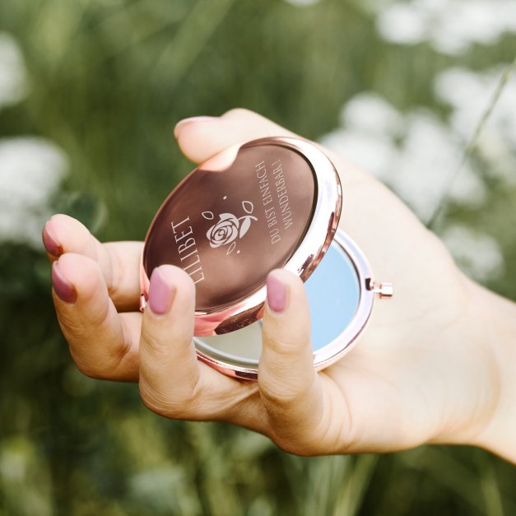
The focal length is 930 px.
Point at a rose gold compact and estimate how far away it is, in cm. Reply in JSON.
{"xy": [258, 240], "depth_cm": 27.7}
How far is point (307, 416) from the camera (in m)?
0.269
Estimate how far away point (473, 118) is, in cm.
38.7
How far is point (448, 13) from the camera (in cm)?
41.1
